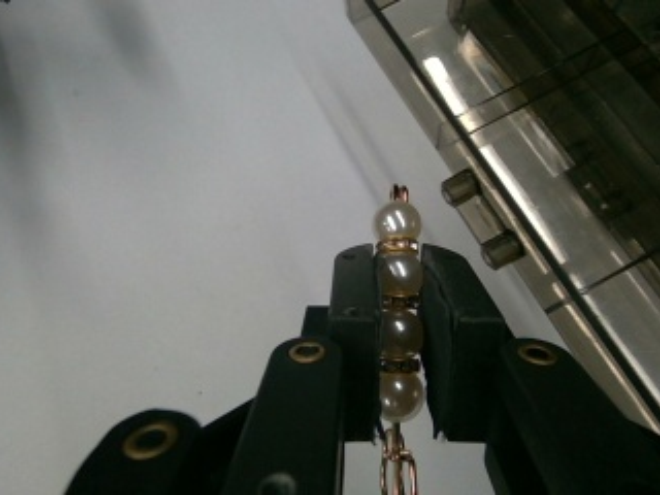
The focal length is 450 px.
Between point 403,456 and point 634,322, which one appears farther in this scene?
point 634,322

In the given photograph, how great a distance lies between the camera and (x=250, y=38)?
0.801 feet

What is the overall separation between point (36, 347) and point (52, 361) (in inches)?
0.43

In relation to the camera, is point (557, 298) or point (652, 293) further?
point (652, 293)

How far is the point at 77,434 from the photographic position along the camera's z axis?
0.188 m

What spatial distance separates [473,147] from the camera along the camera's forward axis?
0.469 ft

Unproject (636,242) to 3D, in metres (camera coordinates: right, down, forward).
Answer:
(0.127, -0.002, 0.179)

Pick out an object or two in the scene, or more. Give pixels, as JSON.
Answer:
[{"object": "short pearl string", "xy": [399, 310]}]

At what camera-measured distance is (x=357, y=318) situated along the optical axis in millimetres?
71

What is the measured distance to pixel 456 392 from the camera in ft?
0.228

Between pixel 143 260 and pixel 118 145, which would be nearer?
pixel 143 260

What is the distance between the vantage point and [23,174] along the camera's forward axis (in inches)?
9.18

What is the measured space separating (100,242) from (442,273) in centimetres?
18.5

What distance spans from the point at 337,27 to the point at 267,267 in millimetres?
136

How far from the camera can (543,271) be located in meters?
0.135

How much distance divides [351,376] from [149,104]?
21.5 centimetres

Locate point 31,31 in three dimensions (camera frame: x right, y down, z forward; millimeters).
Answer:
(-172, -125, 265)

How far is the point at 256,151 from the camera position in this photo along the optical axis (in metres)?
0.221
